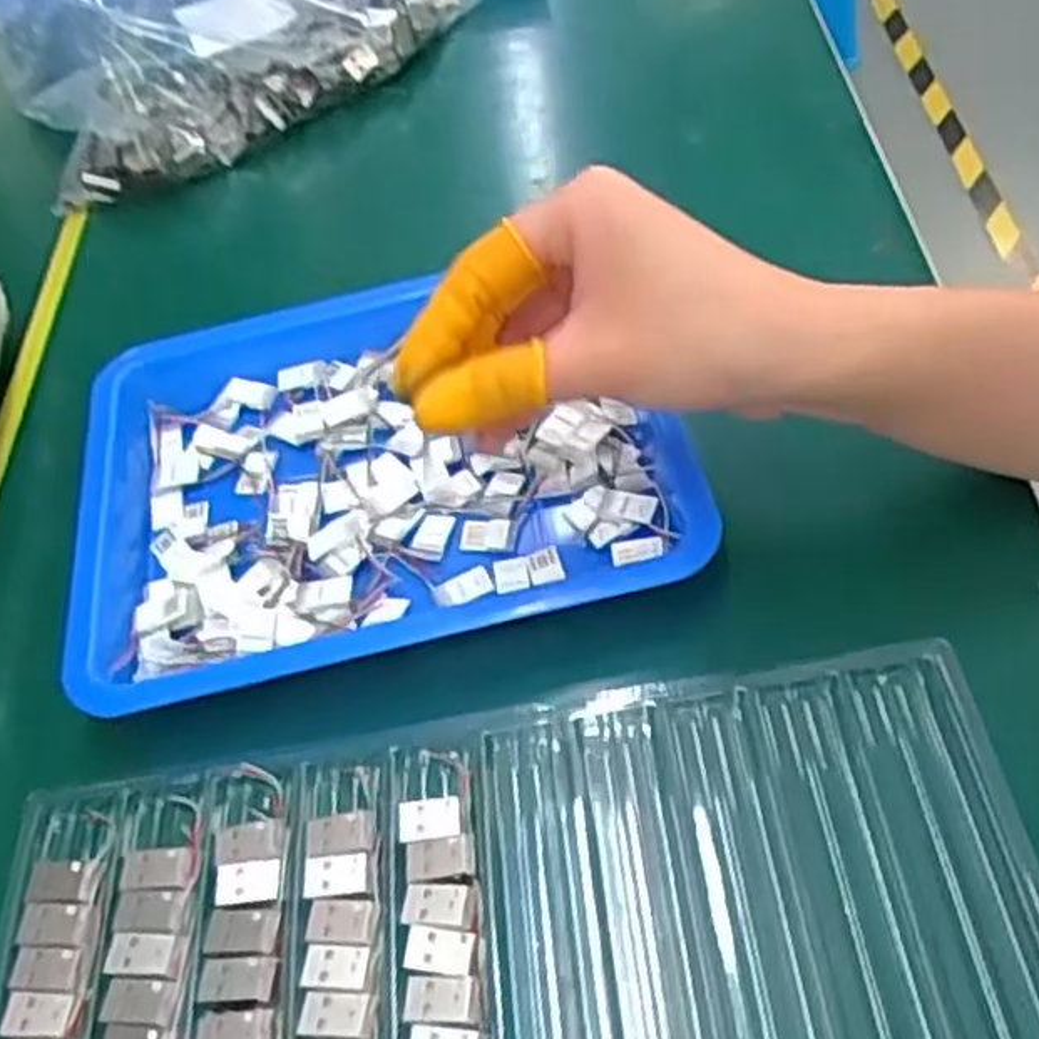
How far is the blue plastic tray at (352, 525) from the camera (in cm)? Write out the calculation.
Edge pixels: (62, 644), (712, 487)
Real span: about 24.4 cm
Span in pixels = sqrt((712 - 62)^2 + (644 - 487)^2) = 669 px
Focal length: about 1070 px
Distance from the camera = focal length * real span / span in pixels = 1070 * 24.4 / 669 = 39.0 cm
